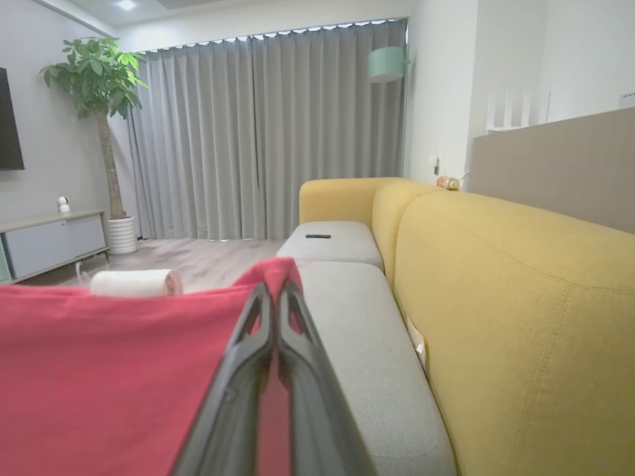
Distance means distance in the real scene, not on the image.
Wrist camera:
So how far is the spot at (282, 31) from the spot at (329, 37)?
Roughly 0.48 m in a straight line.

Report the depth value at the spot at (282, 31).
Its depth is about 3.52 m.

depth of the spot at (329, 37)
The depth is 3.53 m.

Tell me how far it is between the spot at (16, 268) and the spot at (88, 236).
I get 0.71 m.

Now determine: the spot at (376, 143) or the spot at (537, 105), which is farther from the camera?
I'd go with the spot at (376, 143).

